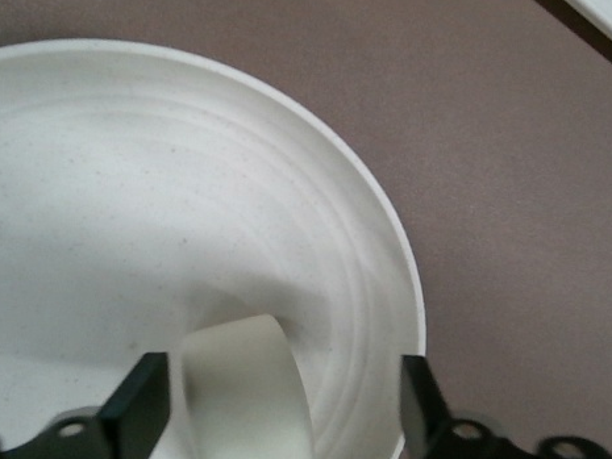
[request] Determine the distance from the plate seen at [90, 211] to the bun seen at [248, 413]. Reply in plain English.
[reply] Close to 7.9 cm.
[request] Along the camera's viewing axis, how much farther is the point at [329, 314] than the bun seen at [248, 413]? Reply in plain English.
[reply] My estimate is 3.3 cm.
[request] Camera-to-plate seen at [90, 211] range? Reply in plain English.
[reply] Looks like 16.2 cm.
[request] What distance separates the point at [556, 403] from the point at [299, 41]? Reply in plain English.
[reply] ~18.6 cm
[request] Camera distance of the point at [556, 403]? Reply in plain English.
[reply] Approximately 22.3 cm.
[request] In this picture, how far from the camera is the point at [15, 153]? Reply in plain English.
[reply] About 15.3 cm from the camera.
